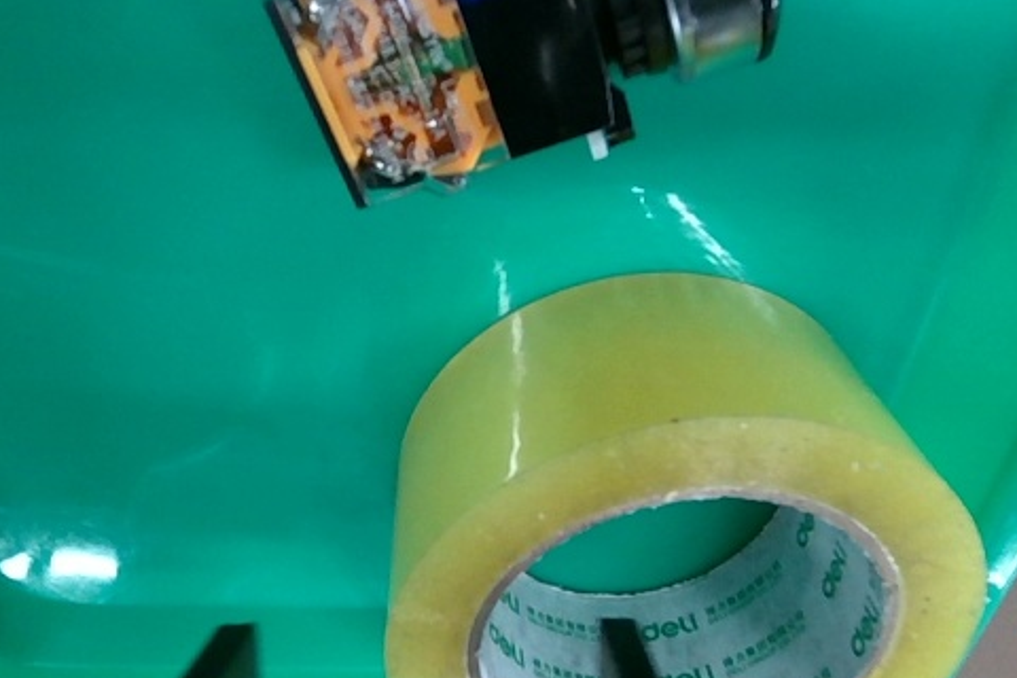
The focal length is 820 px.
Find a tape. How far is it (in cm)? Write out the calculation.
Position in the image: (628, 395)
Edges: (393, 585), (940, 477)
Size in the image = √((940 - 393)² + (585 - 477)²) = 558 px
Actual size ≈ 9.3 cm
Distance from the camera = focal length · actual size / size in the image = 820 · 9.3 / 558 = 13.7 cm
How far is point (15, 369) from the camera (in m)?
0.166
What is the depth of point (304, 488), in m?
0.187
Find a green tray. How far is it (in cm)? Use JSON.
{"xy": [119, 359], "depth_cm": 16.6}
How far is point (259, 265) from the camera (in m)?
0.157
